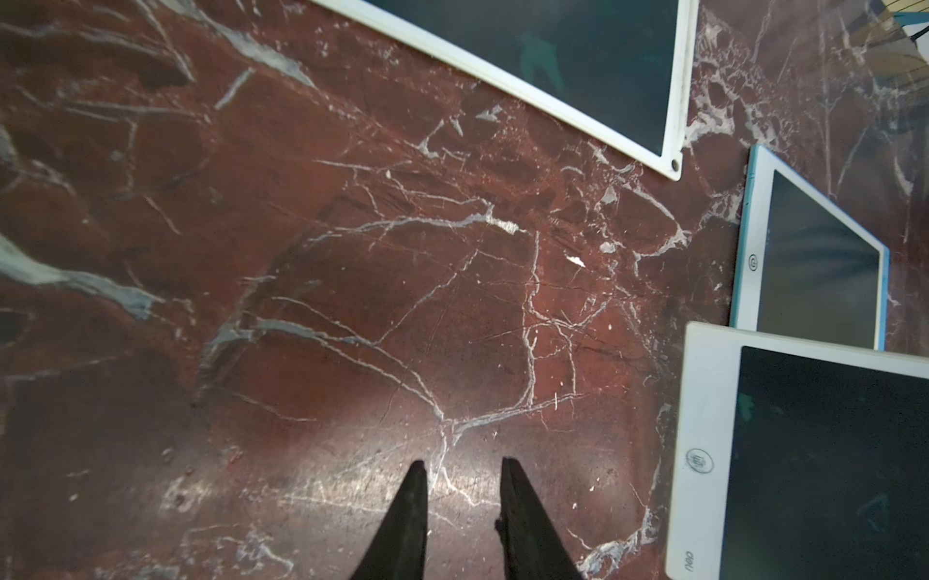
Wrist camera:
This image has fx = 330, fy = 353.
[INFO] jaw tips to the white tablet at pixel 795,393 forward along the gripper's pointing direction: 5.8 centimeters.
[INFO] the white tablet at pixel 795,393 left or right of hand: Right.
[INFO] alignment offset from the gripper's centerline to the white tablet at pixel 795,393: 16.3 centimeters to the right, then 2.7 centimeters down.
